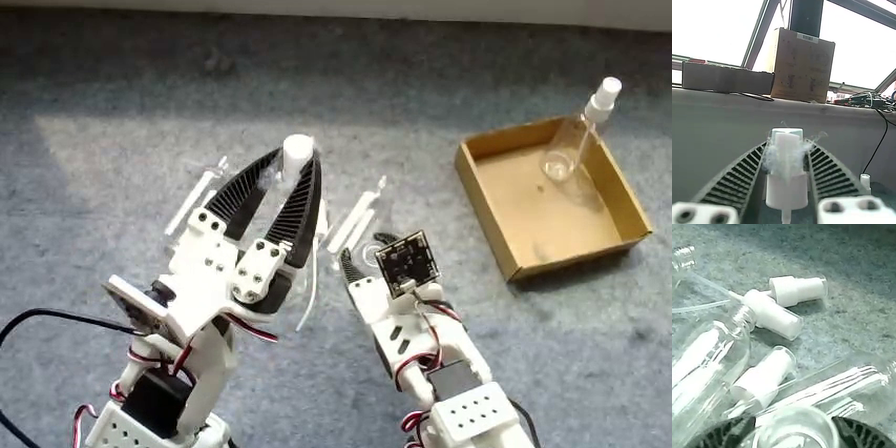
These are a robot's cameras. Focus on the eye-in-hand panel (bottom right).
pixel [725, 387] depth value (millimetres) ... 194
pixel [682, 375] depth (millimetres) ... 181
farther from camera (pixel [851, 269] vs pixel [837, 389]) ... pixel [851, 269]
